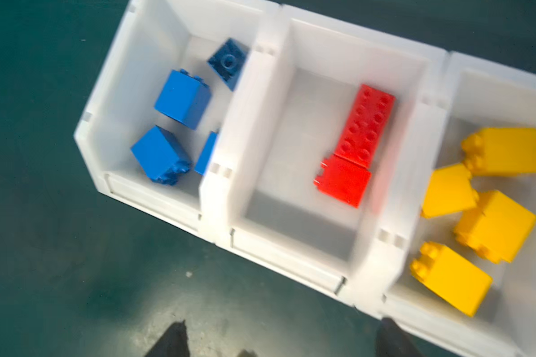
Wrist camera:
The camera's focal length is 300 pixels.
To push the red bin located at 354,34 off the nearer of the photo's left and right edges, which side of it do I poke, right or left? left
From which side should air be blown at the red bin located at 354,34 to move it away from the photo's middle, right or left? left
